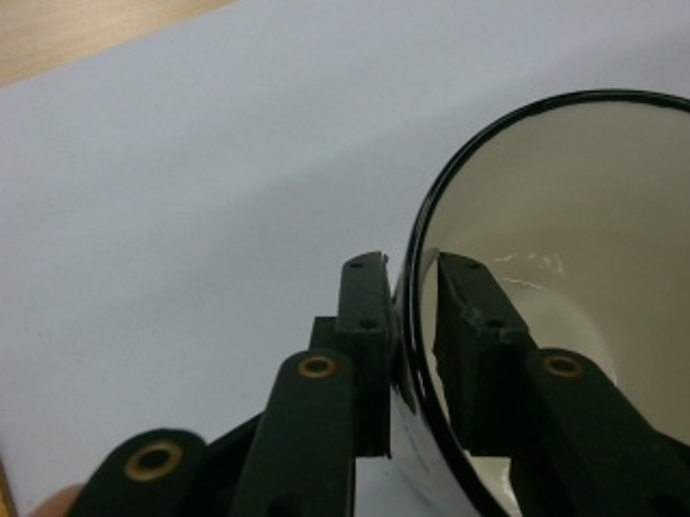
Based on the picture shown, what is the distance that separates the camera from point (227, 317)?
166 mm

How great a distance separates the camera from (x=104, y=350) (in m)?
0.162

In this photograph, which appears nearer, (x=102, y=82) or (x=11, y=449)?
(x=11, y=449)

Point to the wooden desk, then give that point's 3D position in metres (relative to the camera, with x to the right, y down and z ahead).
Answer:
(14, 42), at (-0.161, -0.106, 0.237)

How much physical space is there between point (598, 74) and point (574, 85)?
14 millimetres

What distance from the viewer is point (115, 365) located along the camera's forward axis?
0.525 feet

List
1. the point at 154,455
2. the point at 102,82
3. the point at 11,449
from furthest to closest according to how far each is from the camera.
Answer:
the point at 102,82, the point at 11,449, the point at 154,455

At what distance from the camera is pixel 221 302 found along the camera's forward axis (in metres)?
0.168

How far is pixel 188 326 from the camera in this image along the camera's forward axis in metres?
0.165

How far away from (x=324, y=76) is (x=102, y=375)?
0.147 m

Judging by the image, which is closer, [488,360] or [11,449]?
[488,360]

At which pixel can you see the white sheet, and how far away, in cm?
[132,184], 18.6 cm

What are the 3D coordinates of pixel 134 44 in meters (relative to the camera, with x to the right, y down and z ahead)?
(-0.093, -0.095, 0.212)

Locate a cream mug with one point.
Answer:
(647, 268)

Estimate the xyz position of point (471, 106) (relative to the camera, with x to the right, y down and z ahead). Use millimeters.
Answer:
(55, -66, 201)

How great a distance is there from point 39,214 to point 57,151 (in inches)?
1.09

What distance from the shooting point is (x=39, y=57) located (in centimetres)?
23.3

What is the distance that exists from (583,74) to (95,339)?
229mm

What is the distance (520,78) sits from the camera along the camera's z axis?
0.207 m

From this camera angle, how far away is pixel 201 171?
0.617 feet
